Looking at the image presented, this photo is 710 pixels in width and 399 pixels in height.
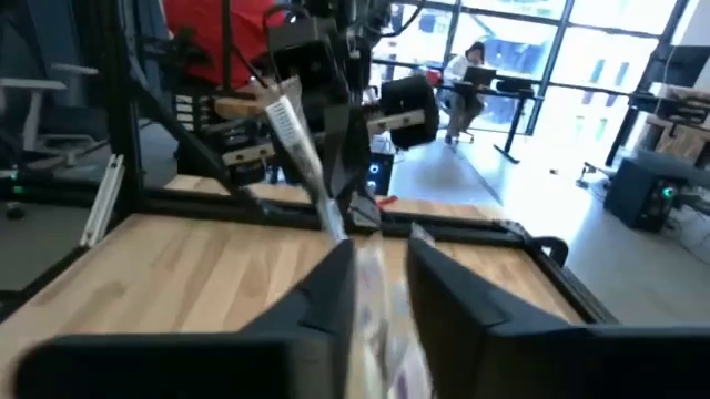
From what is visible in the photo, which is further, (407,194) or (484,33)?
(484,33)

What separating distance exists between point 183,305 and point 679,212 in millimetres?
3636

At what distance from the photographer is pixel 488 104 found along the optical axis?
4.304 metres

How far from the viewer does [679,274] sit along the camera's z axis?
223.9 cm

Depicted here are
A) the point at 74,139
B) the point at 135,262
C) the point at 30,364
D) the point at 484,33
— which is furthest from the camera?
the point at 484,33

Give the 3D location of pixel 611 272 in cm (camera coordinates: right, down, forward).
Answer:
(156.4, 46.2, 216.7)

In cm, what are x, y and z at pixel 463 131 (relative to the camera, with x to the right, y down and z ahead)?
(126.2, -74.3, 415.8)

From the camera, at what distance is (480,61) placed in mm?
4035

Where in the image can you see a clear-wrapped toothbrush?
(294, 128)

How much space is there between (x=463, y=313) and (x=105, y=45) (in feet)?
2.104

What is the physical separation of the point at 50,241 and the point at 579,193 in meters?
3.783

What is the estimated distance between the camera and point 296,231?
64.2 centimetres

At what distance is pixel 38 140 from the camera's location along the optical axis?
6.336 feet

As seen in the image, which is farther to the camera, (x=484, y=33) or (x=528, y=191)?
(x=484, y=33)

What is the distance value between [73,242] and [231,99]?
3.996ft

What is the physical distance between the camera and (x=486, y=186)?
322.1 cm

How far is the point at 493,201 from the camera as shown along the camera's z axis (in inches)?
115.08

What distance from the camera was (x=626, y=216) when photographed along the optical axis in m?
2.816
